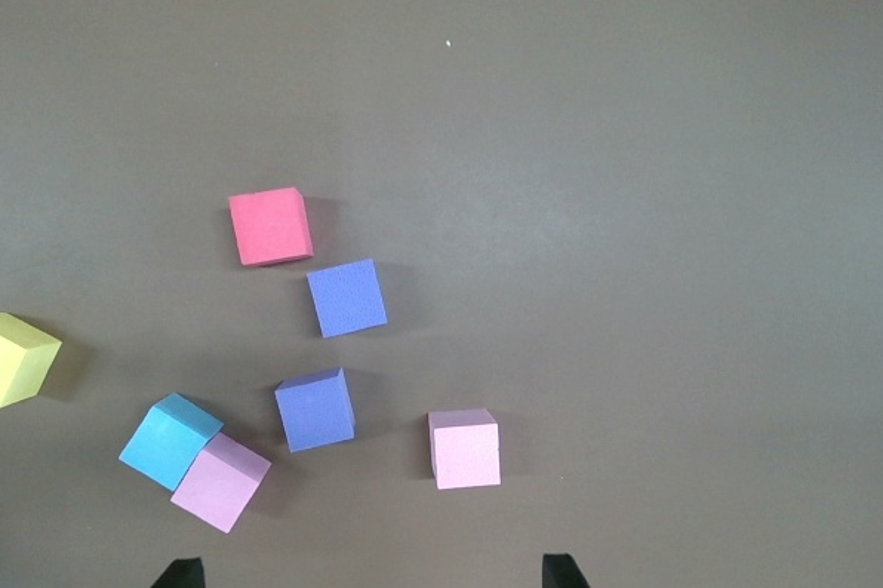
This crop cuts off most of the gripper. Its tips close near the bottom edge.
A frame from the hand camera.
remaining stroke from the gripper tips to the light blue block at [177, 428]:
0.363 metres
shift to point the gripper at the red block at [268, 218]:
Left 0.112 metres / up 0.142 metres
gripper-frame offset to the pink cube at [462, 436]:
Right 0.062 metres / down 0.057 metres / forward 0.370 metres
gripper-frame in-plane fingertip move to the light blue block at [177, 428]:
Left 0.203 metres / down 0.048 metres
